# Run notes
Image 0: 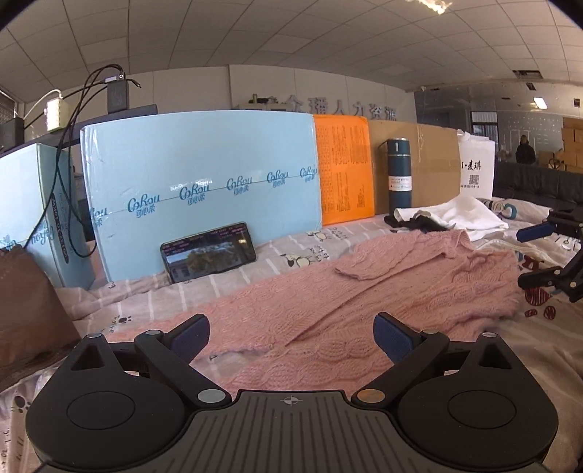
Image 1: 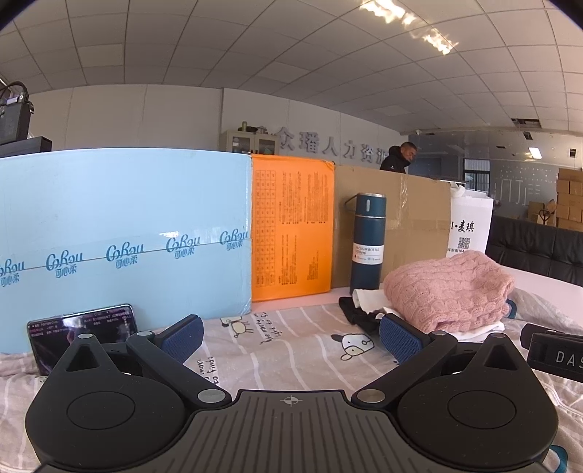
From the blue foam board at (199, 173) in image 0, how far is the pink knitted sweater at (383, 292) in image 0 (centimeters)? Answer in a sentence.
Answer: Going straight from the blue foam board at (199, 173) in image 0 to the pink knitted sweater at (383, 292) in image 0 covers 33.5 cm.
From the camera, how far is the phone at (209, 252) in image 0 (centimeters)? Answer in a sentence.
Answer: Along the camera's viewing axis, the phone at (209, 252) in image 0 is 43.6 cm out.
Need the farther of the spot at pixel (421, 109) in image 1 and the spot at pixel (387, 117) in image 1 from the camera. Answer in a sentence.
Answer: Between the spot at pixel (421, 109) in image 1 and the spot at pixel (387, 117) in image 1, the greater distance from the camera belongs to the spot at pixel (387, 117) in image 1.
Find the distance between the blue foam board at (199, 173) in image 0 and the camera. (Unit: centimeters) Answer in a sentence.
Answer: In camera coordinates, the blue foam board at (199, 173) in image 0 has a depth of 42.0 cm.
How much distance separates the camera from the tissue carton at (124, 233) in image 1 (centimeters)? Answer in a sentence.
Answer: Judging by eye, the tissue carton at (124, 233) in image 1 is 30.6 cm from the camera.
